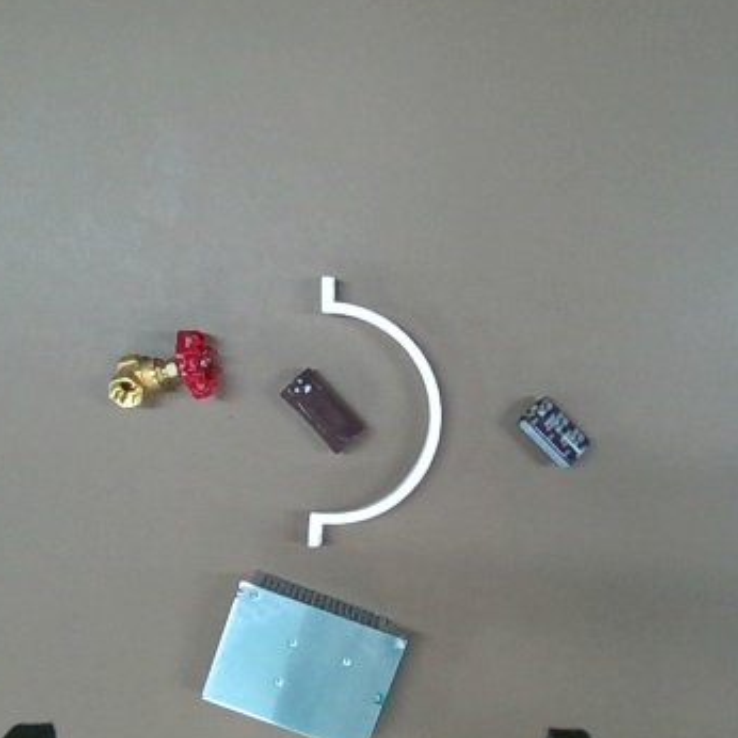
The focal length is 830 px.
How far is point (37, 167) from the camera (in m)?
0.608
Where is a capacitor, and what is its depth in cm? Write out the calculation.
Location: (323, 414)
Edge pixels: (293, 378), (354, 443)
Size in pixels = √((354 − 293)² + (443 − 378)²) = 89 px
Real size ≈ 6.5 cm
Depth = focal length × real size / size in pixels = 830 × 6.5 / 89 = 60.6 cm
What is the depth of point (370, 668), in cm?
61.0
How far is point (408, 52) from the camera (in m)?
0.585
